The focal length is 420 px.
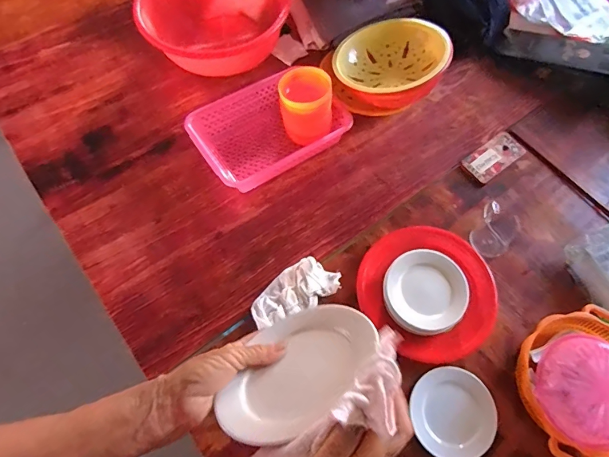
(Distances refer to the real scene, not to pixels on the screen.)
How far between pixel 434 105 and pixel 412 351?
59.7 cm

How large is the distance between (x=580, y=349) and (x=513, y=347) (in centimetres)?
12.9

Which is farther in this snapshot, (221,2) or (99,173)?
(221,2)

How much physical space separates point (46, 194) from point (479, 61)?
3.448 ft

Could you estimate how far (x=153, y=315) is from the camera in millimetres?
798

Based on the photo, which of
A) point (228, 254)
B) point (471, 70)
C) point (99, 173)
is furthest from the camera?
point (471, 70)

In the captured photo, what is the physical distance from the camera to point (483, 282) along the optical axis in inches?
30.57

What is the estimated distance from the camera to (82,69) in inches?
42.33

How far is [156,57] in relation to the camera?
1.103 metres

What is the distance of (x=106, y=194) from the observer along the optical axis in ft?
2.998

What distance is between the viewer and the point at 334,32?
105.3 centimetres

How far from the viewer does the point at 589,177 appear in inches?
35.45

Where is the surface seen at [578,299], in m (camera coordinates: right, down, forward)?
(0.527, 0.137, 0.766)

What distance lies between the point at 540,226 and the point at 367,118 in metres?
0.454

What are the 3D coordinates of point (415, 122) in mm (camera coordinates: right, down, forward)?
(265, -252, 981)

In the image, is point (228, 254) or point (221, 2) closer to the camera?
point (228, 254)

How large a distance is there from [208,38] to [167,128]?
336mm

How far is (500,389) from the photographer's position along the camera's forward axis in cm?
71.0

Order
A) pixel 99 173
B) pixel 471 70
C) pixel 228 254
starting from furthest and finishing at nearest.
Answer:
pixel 471 70 > pixel 99 173 > pixel 228 254

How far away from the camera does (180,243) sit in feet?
2.795

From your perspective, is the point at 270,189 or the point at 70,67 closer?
the point at 270,189

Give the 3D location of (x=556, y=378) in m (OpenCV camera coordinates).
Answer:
(0.400, 0.238, 0.636)

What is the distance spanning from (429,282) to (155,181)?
1.971 ft
